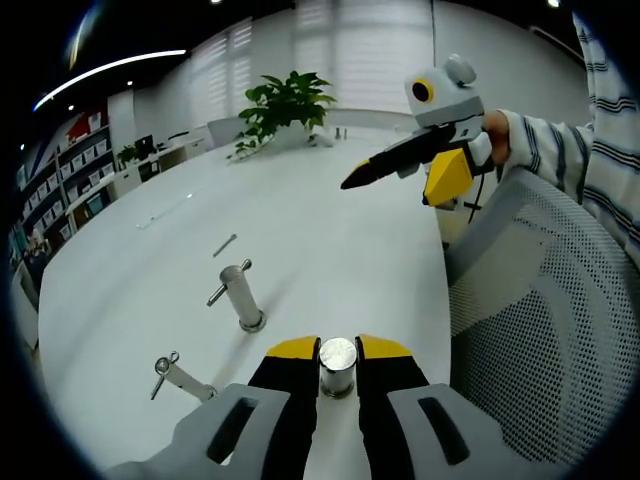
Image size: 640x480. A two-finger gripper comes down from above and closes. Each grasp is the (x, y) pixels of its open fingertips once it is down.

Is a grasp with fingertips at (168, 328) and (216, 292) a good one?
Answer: No

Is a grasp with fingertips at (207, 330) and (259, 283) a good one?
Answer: Yes

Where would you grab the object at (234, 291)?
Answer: [[208, 326], [260, 286]]

